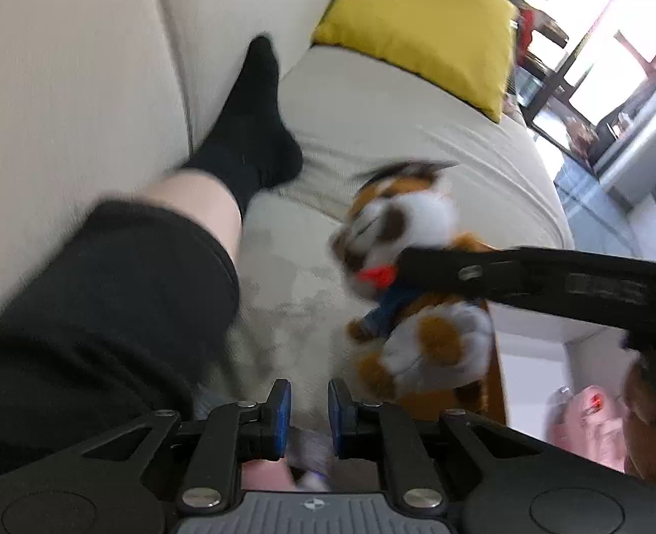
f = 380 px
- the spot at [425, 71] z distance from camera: 64.4 centimetres
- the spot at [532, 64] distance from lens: 148.5 centimetres
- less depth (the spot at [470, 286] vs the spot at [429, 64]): The spot at [470, 286]
